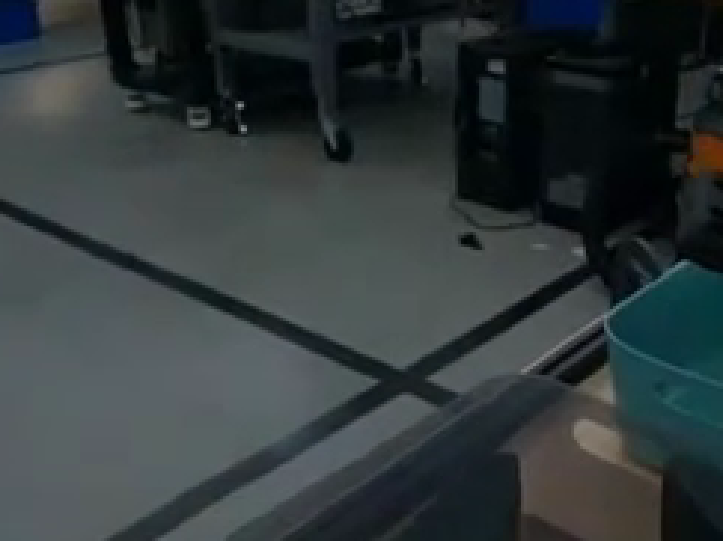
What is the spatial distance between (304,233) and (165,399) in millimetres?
998

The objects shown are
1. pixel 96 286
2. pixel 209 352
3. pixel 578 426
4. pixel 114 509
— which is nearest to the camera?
pixel 578 426

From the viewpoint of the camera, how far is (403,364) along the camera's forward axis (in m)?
2.359

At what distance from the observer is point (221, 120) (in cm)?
416.3

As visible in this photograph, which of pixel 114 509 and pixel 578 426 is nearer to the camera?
pixel 578 426

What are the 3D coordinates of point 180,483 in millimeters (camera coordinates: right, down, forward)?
(-355, 427, 1976)

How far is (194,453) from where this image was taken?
2062 millimetres

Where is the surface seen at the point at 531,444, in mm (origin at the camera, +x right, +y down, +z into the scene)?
(97, 100, 539)

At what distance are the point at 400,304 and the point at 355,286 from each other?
169 mm

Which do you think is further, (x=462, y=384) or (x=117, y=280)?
(x=117, y=280)

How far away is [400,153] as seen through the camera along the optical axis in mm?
3824

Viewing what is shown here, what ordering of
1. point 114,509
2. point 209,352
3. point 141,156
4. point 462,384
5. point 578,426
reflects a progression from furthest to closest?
point 141,156
point 209,352
point 462,384
point 114,509
point 578,426

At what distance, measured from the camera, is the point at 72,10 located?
6.153m

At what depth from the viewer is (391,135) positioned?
4.023 meters

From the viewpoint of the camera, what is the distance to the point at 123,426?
2.173 m

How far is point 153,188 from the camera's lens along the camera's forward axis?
3.549 m

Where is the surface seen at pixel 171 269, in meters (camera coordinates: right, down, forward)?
(-0.539, 0.001, 2.927)

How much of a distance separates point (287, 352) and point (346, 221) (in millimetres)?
852

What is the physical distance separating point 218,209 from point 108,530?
1.647 meters

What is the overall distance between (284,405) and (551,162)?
1.334 metres

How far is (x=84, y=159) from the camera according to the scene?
3876 millimetres

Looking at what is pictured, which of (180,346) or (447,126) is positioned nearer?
(180,346)

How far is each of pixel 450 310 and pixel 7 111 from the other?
2676 millimetres
